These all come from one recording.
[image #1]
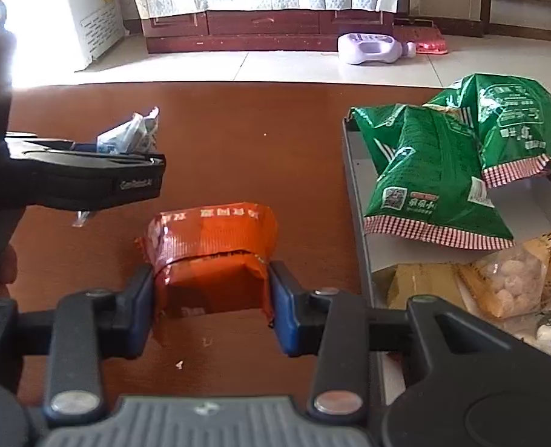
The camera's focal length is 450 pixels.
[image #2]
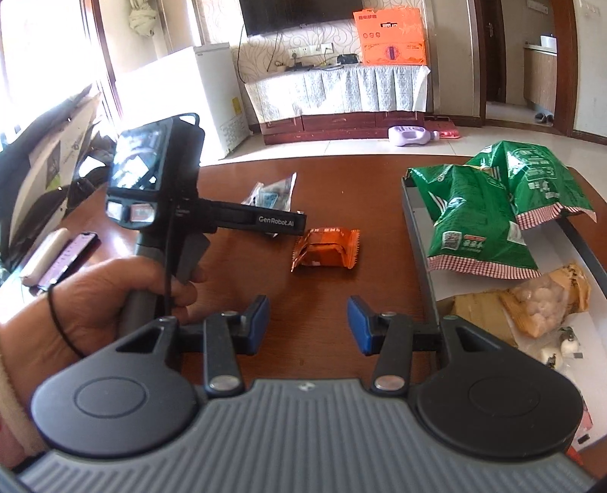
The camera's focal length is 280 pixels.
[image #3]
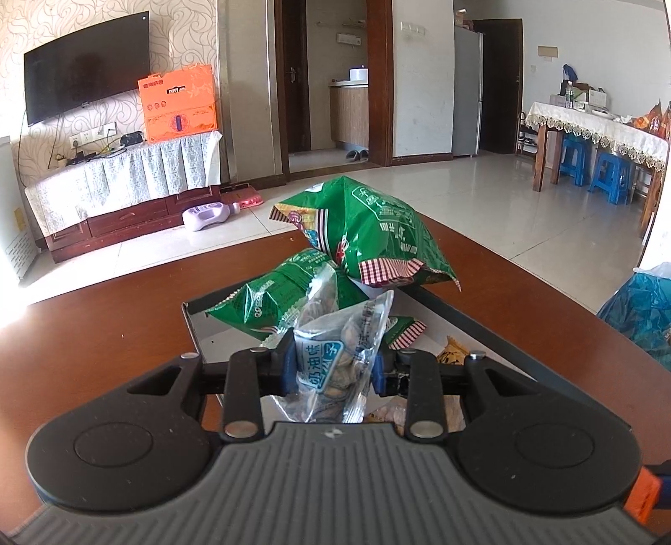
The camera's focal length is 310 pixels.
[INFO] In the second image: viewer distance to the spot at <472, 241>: 18.9cm
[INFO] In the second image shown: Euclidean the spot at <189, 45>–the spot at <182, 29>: 19.3cm
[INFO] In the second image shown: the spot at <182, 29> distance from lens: 182.7cm
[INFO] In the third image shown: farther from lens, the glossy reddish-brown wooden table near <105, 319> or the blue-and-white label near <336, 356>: The glossy reddish-brown wooden table
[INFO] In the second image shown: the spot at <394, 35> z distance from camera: 131.9cm
